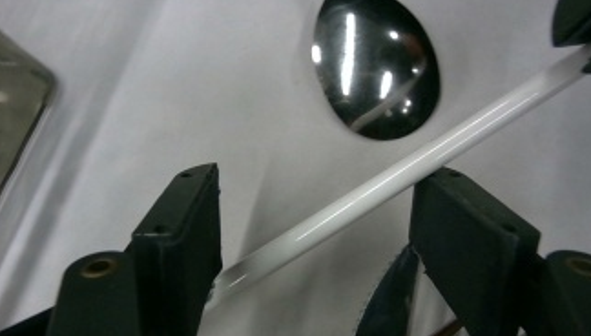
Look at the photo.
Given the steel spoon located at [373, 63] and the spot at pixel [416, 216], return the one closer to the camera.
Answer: The spot at pixel [416, 216] is in front.
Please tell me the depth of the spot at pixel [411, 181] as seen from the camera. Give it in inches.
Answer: The camera is 3.4in from the spot at pixel [411, 181].
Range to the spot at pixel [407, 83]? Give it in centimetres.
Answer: It's about 12.4cm away.
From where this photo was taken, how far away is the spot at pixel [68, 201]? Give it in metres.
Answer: 0.134m or so.
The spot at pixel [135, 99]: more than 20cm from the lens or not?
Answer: no
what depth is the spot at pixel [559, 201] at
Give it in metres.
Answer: Looks like 0.113m.
